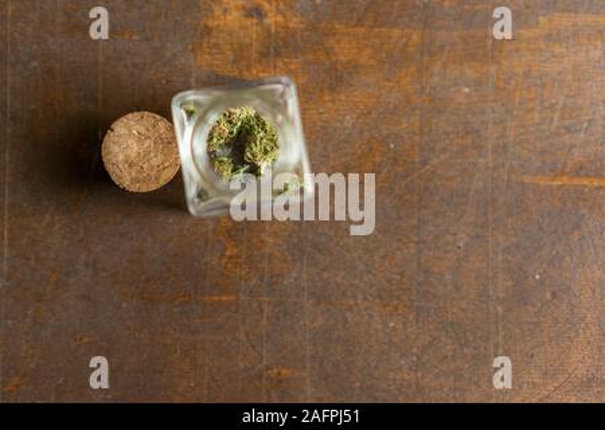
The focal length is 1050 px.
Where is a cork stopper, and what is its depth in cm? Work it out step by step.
Pixel: (140, 152)
Endpoints: (136, 112), (145, 191)
Apparent span = sqrt((145 - 136)^2 + (191 - 112)^2) = 80 px
Actual span ≈ 4.3 cm
Depth = focal length * actual span / apparent span = 1050 * 4.3 / 80 = 56.4 cm
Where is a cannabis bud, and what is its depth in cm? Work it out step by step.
Pixel: (242, 143)
Endpoints: (213, 167), (269, 121)
Apparent span = sqrt((269 - 213)^2 + (167 - 121)^2) = 72 px
Actual span ≈ 3.7 cm
Depth = focal length * actual span / apparent span = 1050 * 3.7 / 72 = 54.0 cm
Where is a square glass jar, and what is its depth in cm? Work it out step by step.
Pixel: (206, 116)
Endpoints: (182, 168), (297, 104)
Apparent span = sqrt((297 - 182)^2 + (168 - 104)^2) = 132 px
Actual span ≈ 6.9 cm
Depth = focal length * actual span / apparent span = 1050 * 6.9 / 132 = 54.9 cm
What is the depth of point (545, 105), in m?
0.599
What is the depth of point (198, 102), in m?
0.551
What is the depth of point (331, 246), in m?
0.594
